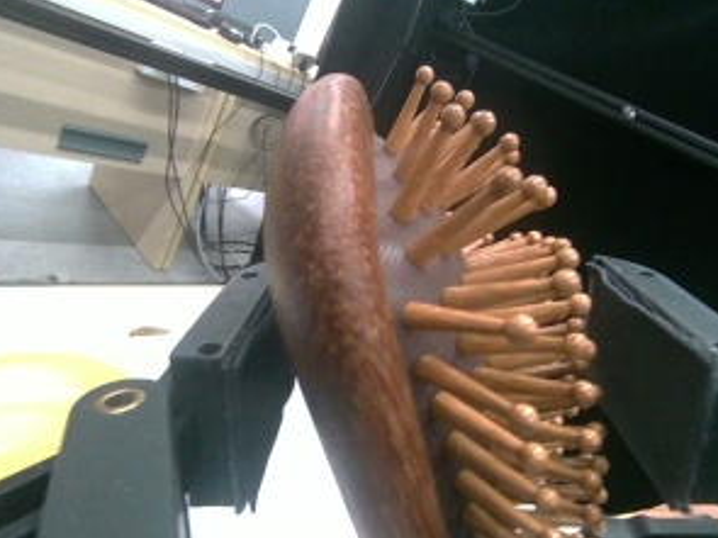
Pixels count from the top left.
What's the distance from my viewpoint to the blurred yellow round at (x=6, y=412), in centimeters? It's roughly 19.9 cm from the lens.
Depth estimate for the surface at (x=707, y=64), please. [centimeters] 100.0 cm.
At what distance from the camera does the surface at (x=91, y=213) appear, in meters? Roughly 1.816 m.
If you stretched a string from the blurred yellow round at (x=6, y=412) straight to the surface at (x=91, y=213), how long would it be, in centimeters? Looks like 180.5 cm.
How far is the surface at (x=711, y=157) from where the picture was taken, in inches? Approximately 37.8 in.
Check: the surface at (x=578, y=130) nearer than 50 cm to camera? no
